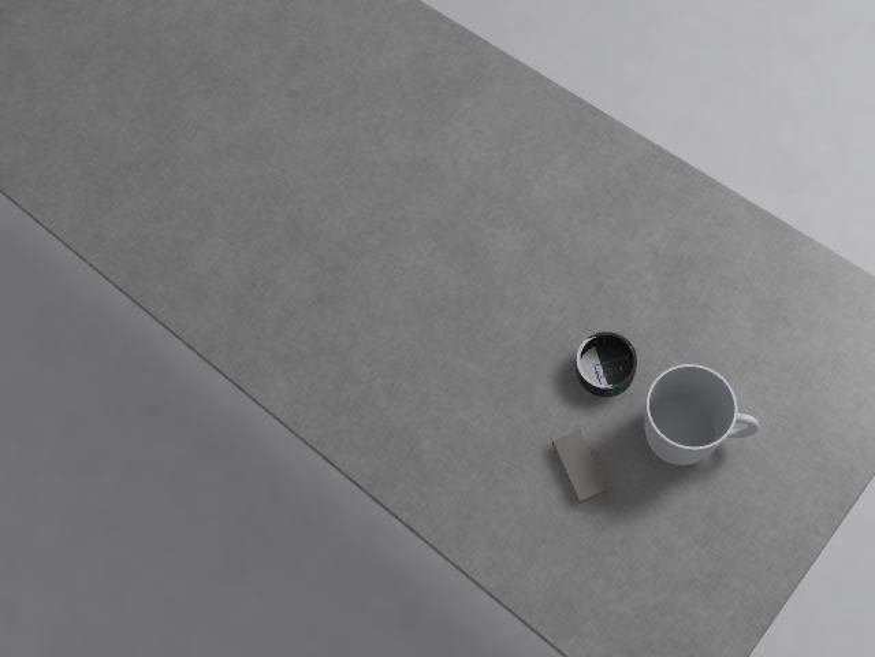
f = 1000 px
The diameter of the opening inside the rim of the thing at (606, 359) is 2 inches.
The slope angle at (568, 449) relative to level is 0 deg.
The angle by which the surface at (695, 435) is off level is 0 deg.
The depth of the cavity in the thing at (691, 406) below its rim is 4 inches.
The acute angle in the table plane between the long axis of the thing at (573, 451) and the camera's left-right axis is 69 deg.
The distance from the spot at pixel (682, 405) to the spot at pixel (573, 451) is 5 inches.
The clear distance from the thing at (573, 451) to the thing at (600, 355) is 2 inches.
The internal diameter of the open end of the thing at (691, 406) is 3 inches.
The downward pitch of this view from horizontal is 68 deg.
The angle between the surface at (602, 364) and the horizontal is 0 deg.
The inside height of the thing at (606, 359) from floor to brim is 1 inch.
